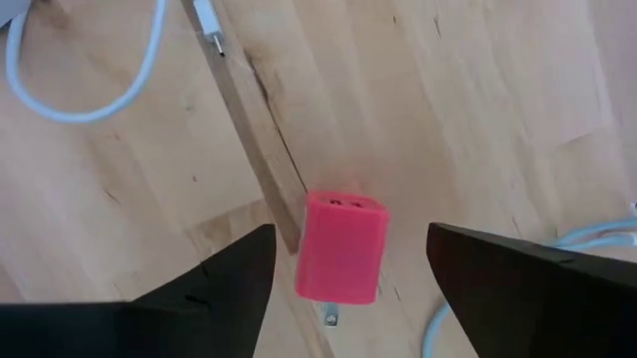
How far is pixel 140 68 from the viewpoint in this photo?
0.14m

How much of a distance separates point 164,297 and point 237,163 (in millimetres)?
96

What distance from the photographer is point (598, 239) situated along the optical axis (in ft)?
0.54

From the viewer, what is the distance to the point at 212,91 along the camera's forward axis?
14.5 centimetres

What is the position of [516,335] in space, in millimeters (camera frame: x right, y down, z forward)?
(41, 32, 66)

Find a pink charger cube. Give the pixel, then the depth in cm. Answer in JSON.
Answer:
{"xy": [342, 247], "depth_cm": 12.0}

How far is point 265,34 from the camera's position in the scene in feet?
0.48

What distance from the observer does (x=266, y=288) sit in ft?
0.30

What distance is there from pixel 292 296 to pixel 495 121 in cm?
13.0

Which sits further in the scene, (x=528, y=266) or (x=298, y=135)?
(x=298, y=135)

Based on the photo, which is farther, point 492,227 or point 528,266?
point 492,227

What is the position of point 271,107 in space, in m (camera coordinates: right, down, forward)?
(-0.022, -0.033, 0.148)

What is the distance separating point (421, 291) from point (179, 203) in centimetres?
12.3

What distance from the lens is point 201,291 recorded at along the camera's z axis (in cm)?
6.0

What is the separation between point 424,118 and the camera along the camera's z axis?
0.507 ft

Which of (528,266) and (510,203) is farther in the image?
(510,203)

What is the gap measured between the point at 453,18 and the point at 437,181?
0.08 m

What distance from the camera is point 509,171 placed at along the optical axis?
159mm
